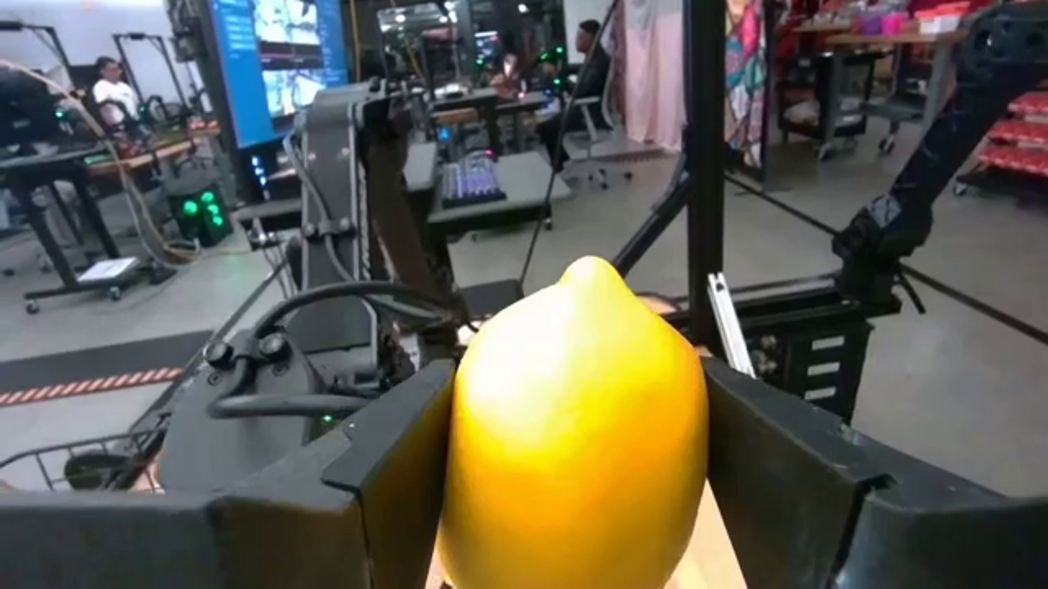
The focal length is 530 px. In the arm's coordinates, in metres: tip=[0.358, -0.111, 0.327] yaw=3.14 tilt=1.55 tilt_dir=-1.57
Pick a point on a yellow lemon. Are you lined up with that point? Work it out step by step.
Yellow lemon: pixel (572, 416)
Going straight down, the gripper lands at: (577, 391)
Gap right in the picture ~ -0.002 m
Gap up in the picture ~ -0.026 m
Picture right, in the arm's axes = (cos(yaw), sin(yaw)) = (cos(3.14), sin(3.14)) = (-1.000, 0.002)
Picture up, in the arm's axes = (-sin(yaw), cos(yaw)) = (-0.002, -1.000)
Move = gap right * picture right + gap up * picture up = -0.002 * (-1.000, 0.002) + (-0.026) * (-0.002, -1.000) = (0.002, 0.026) m
Target = tip + move = (0.358, -0.111) + (0.002, 0.026) = (0.360, -0.085) m
Length of the move = sqrt(0.002**2 + 0.026**2) = 0.026 m
Lined up (within 0.02 m)? 0.026 >= 0.02, so no
